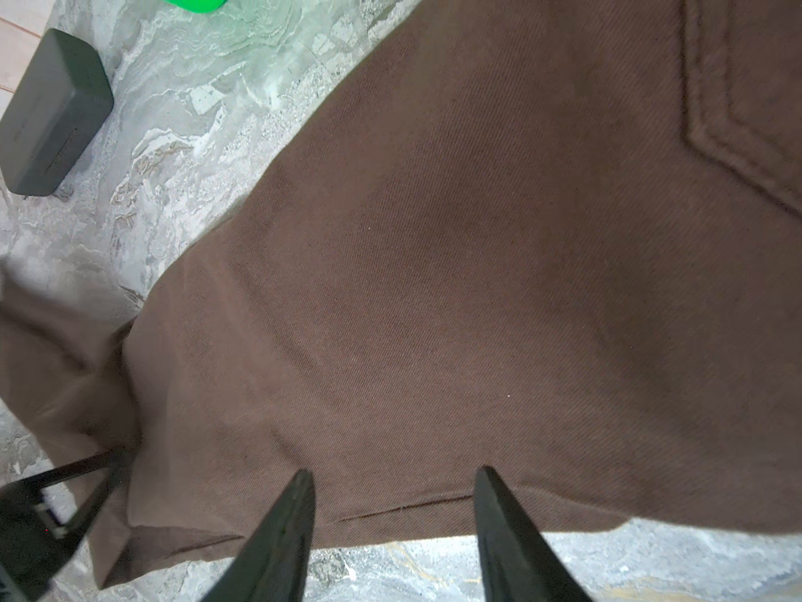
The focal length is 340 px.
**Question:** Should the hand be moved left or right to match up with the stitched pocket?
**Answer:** right

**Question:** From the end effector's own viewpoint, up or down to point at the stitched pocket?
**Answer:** up

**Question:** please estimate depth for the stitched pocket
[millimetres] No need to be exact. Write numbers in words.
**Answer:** eighty millimetres

